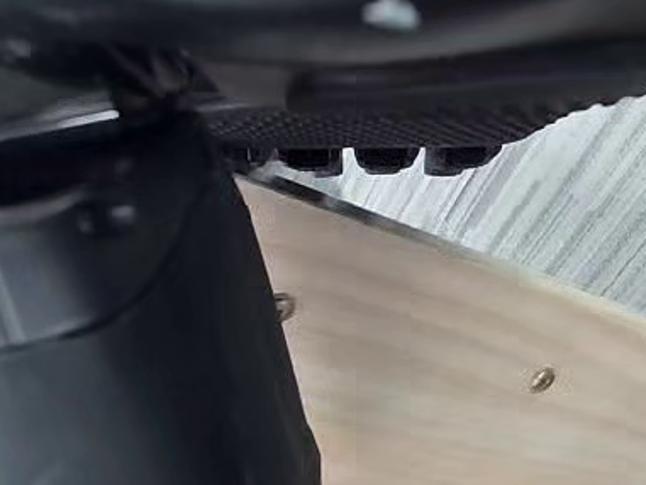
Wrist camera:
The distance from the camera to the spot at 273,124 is 7.6cm.
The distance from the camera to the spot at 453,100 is 6.6cm.
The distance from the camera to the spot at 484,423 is 15.5cm.
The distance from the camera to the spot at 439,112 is 7.0cm.
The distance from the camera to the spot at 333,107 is 6.7cm.
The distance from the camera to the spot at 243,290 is 6.4cm.
